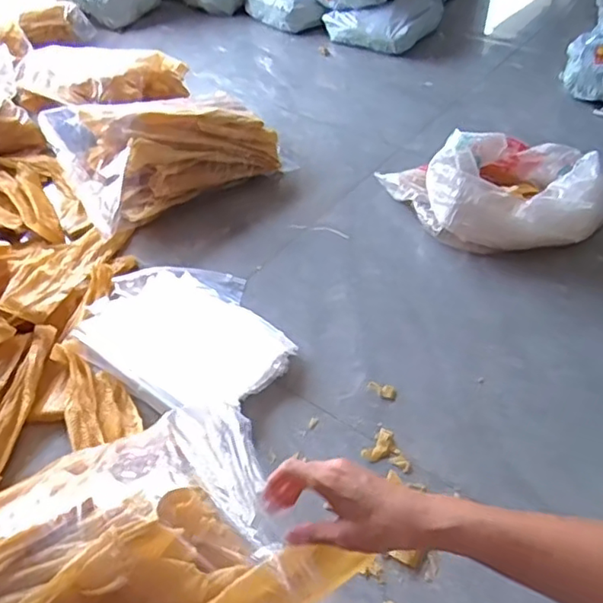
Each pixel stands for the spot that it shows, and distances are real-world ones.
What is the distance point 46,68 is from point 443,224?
1.101m

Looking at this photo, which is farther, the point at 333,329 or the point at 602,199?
the point at 602,199

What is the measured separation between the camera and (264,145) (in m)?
1.414

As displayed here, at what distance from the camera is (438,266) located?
3.988 ft

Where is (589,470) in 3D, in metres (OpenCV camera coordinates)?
(0.435, 0.256, 0.910)

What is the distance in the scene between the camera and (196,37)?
2238 mm

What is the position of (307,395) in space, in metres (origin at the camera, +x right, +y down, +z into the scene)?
(0.009, 0.156, 0.998)

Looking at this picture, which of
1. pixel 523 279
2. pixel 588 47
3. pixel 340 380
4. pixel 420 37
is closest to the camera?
pixel 340 380

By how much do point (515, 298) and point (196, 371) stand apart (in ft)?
1.988

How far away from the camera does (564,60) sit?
1679 millimetres

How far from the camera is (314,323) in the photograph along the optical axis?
1.130 meters

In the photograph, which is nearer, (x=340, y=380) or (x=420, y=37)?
(x=340, y=380)

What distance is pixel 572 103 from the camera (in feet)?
5.429

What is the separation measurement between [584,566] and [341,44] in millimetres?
1893

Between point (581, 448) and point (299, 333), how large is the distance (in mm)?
498

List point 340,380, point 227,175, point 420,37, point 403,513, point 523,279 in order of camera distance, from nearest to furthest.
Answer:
1. point 403,513
2. point 340,380
3. point 523,279
4. point 227,175
5. point 420,37

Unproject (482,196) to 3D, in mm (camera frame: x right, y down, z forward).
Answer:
(354, -206, 1179)

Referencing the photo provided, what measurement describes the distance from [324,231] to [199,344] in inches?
16.47

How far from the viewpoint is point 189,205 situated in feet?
4.412

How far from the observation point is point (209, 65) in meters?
2.277

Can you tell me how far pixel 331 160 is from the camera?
150.4 centimetres

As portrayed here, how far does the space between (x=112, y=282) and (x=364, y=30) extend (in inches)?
50.79

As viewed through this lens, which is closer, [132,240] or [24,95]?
[132,240]
